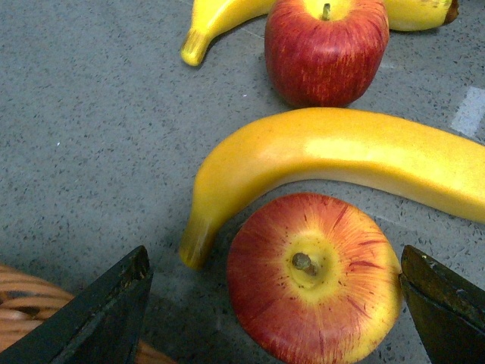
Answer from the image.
Suppose someone pokes the apple basket at x=31, y=299 so it slides left in the picture; does it go toward the centre or away from the centre of the frame? Answer: away from the centre
For the apple basket at x=31, y=299 to come early in a sideways sweep across the picture, which side should the sweep start on, right or left? Answer: left
